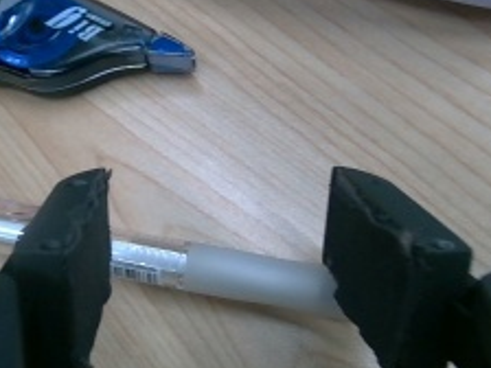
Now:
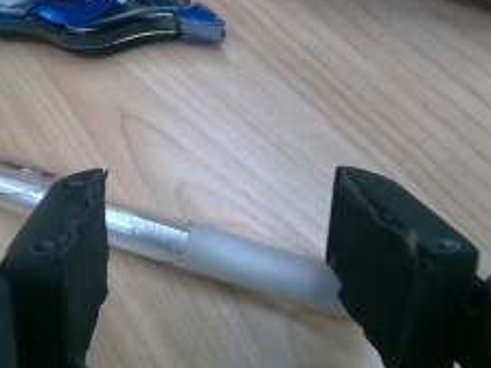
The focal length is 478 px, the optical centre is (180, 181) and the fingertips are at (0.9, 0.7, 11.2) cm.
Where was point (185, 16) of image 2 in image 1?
[152, 48]
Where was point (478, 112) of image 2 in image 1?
[462, 123]
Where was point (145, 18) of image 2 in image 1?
[112, 54]
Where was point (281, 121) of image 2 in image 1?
[263, 150]
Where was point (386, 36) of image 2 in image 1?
[360, 50]
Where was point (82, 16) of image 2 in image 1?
[45, 57]
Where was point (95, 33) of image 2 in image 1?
[61, 75]
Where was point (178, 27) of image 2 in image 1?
[147, 60]
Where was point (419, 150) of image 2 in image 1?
[407, 168]
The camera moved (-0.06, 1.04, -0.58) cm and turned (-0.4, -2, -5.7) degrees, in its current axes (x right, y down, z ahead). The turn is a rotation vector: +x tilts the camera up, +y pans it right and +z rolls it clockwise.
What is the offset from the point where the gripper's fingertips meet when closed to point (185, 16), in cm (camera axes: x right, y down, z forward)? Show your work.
Match in image 1: (152, 48)
Lens distortion: small
With the camera's turn undone = (152, 48) rotated by (0.4, 2, 5.7) degrees = (182, 43)
Disparity in y = 43 - 16 = 27 px
Pixels from centre = 43 - 181 = -138 px
Depth = (focal length * move down - pixels from centre * move ahead) / disparity = (478 * 1.04 - (-138) * (-0.58)) / 27 = (497.12 - 80.04) / 27 = 417.08 / 27 = 15.4 cm
Right of the camera = (x - centre x) * depth / focal length = (185 - 180) * 15.4 / 478 = 0.2 cm
Down from the camera = (y - centre y) * depth / focal length = (16 - 181) * 15.4 / 478 = -5.3 cm
From the fingertips = (right, down, depth) - fingertips = (0.2, -5.3, 15.4) - (0.9, 0.7, 11.2) = (-0.7, -6.0, 4.2) cm
Between the fingers? no
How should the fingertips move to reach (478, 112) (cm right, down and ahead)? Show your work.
Match in image 1: (462, 123)
Lens distortion: small
With the camera's turn undone = (462, 123) rotated by (0.4, 2, 5.7) degrees = (490, 148)
Disparity in y = 148 - 112 = 36 px
Pixels from centre = 148 - 181 = -33 px
Depth = (focal length * move down - pixels from centre * move ahead) / disparity = (478 * 1.04 - (-33) * (-0.58)) / 36 = (497.12 - 19.14) / 36 = 477.98 / 36 = 13.3 cm
Right of the camera = (x - centre x) * depth / focal length = (478 - 180) * 13.3 / 478 = 8.3 cm
Down from the camera = (y - centre y) * depth / focal length = (112 - 181) * 13.3 / 478 = -1.9 cm
From the fingertips = (right, down, depth) - fingertips = (8.3, -1.9, 13.3) - (0.9, 0.7, 11.2) = (7.4, -2.6, 2.1) cm
Between the fingers? no
